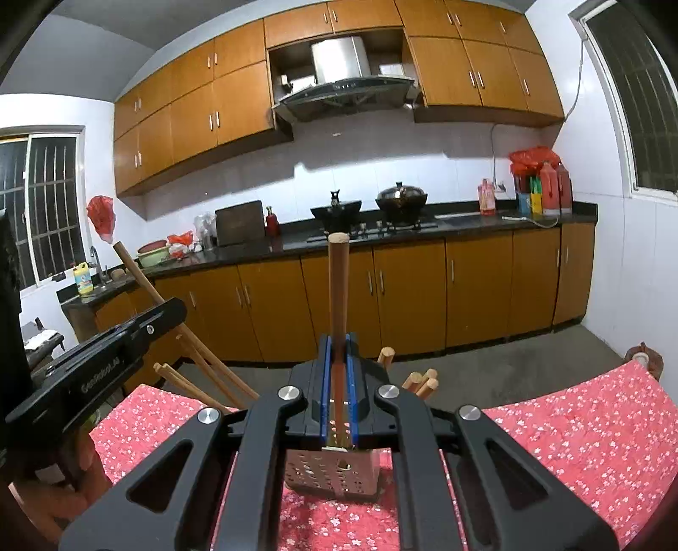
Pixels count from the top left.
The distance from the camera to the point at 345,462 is 206 mm.
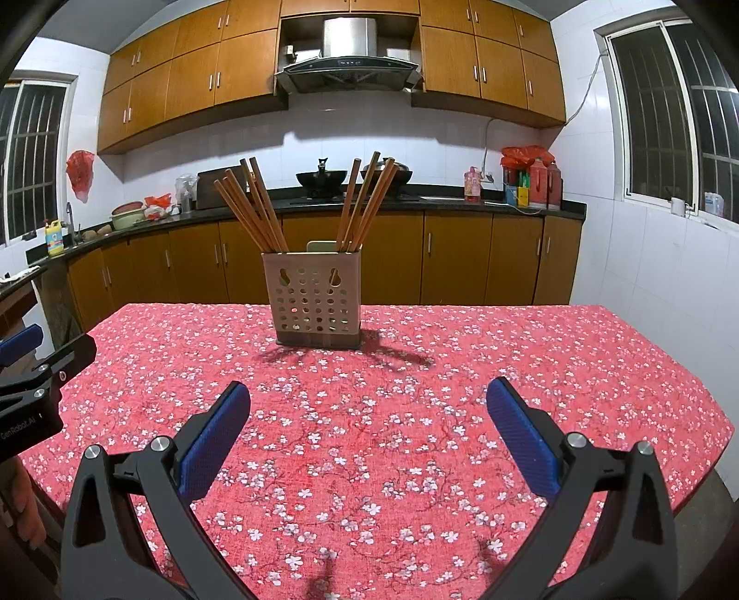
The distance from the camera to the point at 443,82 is 1324 mm.
